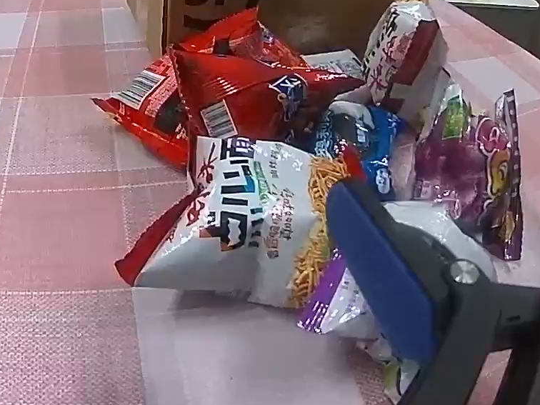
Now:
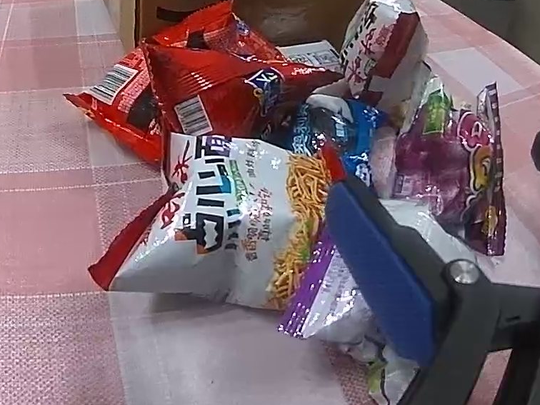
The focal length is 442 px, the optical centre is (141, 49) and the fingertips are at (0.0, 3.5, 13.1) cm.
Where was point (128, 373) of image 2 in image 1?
[149, 368]
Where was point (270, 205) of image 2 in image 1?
[292, 205]
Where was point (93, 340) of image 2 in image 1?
[116, 335]
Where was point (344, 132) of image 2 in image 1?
[365, 138]
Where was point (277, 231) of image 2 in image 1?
[298, 230]
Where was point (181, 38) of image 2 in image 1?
[208, 45]
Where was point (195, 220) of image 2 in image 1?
[219, 218]
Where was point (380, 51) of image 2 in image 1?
[400, 59]
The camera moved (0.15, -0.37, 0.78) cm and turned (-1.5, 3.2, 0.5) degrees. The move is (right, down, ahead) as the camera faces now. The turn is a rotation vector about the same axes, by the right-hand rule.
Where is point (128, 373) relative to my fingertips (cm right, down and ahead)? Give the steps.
In image 1: (149, 368)
Lens distortion: too large to triangulate
Depth ~ 15.4 cm
Right of the camera ~ -0.5 cm
Down from the camera ~ 14.1 cm
From the fingertips = (right, down, depth) - fingertips = (-0.5, 14.1, 15.4) - (0.0, 3.5, 13.1) = (-0.5, 10.6, 2.3) cm
Would the fingertips close on that exact spot? no
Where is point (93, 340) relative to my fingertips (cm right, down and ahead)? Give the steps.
In image 1: (116, 335)
Lens distortion: too large to triangulate
Depth ~ 16.9 cm
Right of the camera ~ -2.2 cm
Down from the camera ~ 13.3 cm
From the fingertips = (right, down, depth) - fingertips = (-2.2, 13.3, 16.9) - (0.0, 3.5, 13.1) = (-2.2, 9.8, 3.8) cm
Would the fingertips close on that exact spot? no
